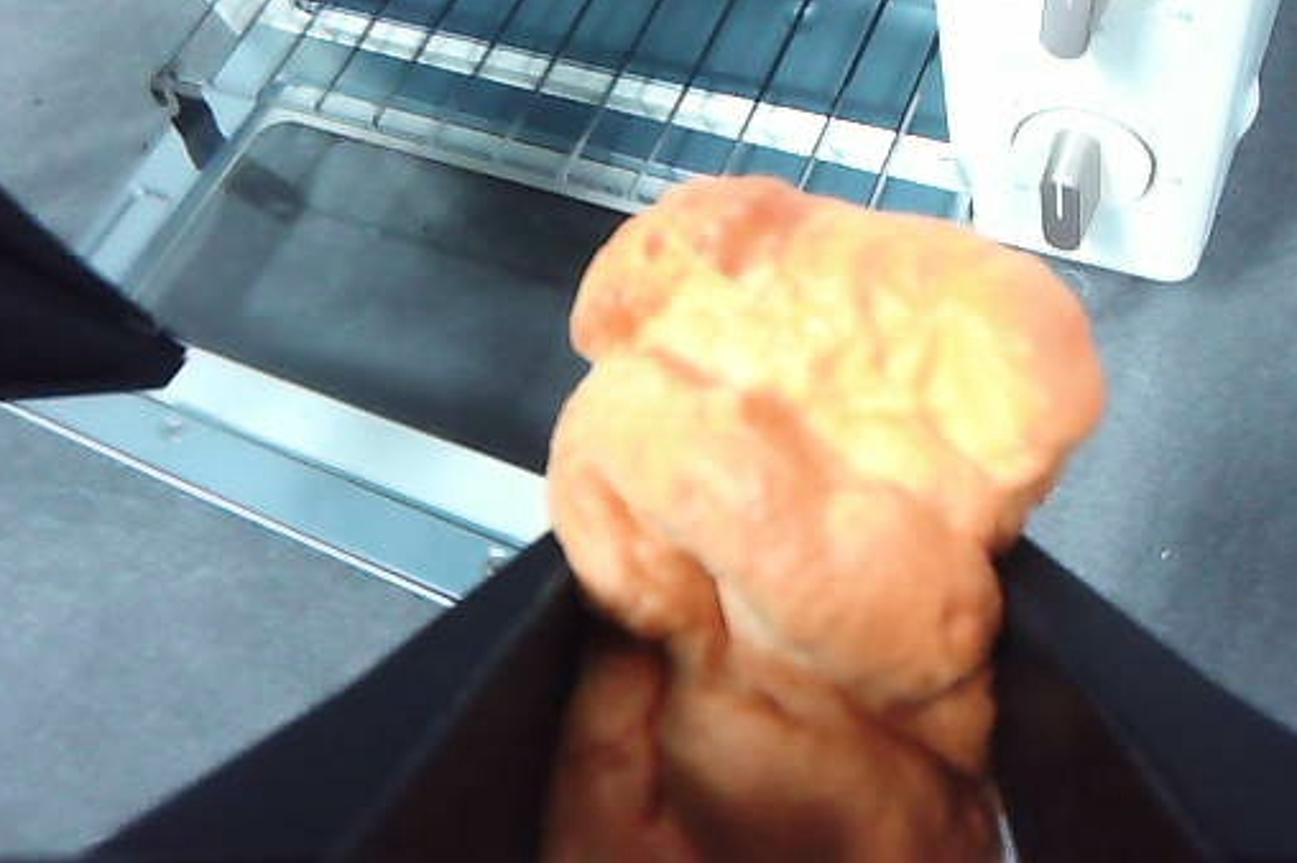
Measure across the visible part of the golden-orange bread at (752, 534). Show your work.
Physical size ≈ 4.2 cm
Opposite edges: (556, 529), (1013, 541)
Apparent size = √((1013 - 556)² + (541 - 529)²) = 457 px
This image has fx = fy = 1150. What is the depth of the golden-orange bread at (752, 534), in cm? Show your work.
Depth = focal length × physical size / apparent size = 1150 × 4.2 / 457 = 10.6 cm
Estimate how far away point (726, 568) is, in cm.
9.5
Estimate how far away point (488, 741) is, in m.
0.09
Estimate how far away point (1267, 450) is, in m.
0.33
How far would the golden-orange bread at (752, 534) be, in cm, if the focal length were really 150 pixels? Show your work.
Depth = focal length × physical size / apparent size = 150 × 4.2 / 457 = 1.4 cm
